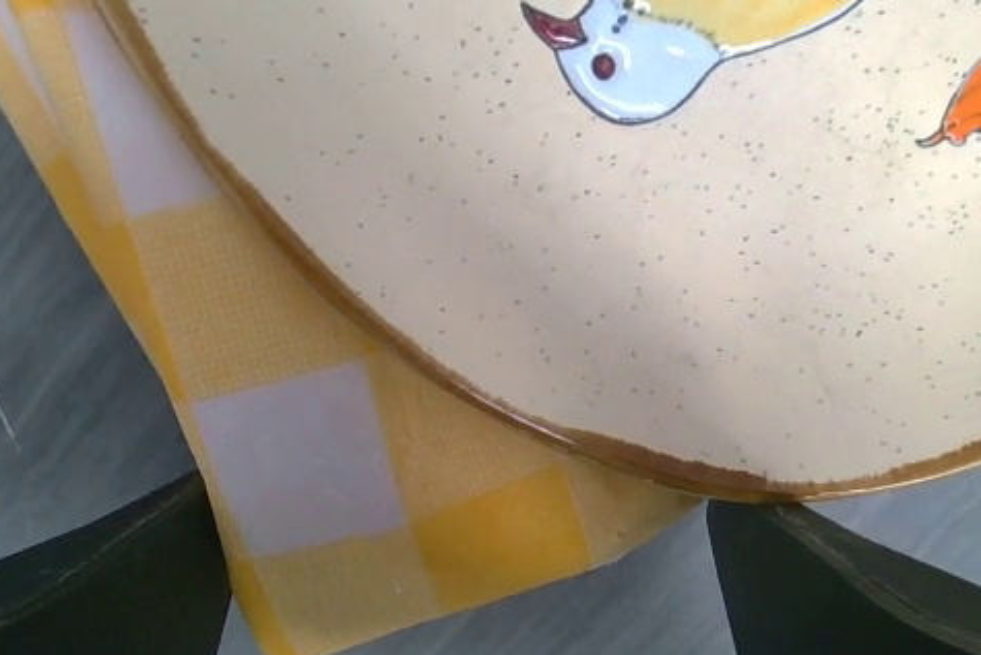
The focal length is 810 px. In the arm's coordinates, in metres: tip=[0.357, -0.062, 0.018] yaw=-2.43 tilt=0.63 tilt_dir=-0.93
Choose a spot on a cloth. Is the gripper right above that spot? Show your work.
Cloth: at (383, 509)
Going straight down, the gripper lands at: (473, 493)
Offset right in the image ≈ -0.015 m
Offset up in the image ≈ 0.006 m
Image right, in the arm's axes = (cos(yaw), sin(yaw)) = (cos(-2.43), sin(-2.43)) = (-0.757, -0.653)
Image up, in the arm's axes = (-sin(yaw), cos(yaw)) = (0.653, -0.757)
Move = offset right × image right + offset up × image up = -0.015 × (-0.757, -0.653) + 0.006 × (0.653, -0.757) = (0.015, 0.005) m
Target = tip + move = (0.357, -0.062) + (0.015, 0.005) = (0.372, -0.057) m
Length of the move = √(0.015² + 0.005²) = 0.016 m
Lined up (within 0.02 m)? 0.016 < 0.02, so yes
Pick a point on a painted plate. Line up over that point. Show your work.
Painted plate: at (754, 195)
Going straight down, the gripper lands at: (473, 493)
Offset right in the image ≈ 0.036 m
Offset up in the image ≈ 0.054 m
Image right, in the arm's axes = (cos(yaw), sin(yaw)) = (cos(-2.43), sin(-2.43)) = (-0.757, -0.653)
Image up, in the arm's axes = (-sin(yaw), cos(yaw)) = (0.653, -0.757)
Move = offset right × image right + offset up × image up = 0.036 × (-0.757, -0.653) + 0.054 × (0.653, -0.757) = (0.008, -0.064) m
Target = tip + move = (0.357, -0.062) + (0.008, -0.064) = (0.365, -0.126) m
Length of the move = √(0.008² + (-0.064)²) = 0.064 m
Already lined up (within 0.02 m)? 0.064 ≥ 0.02, so no
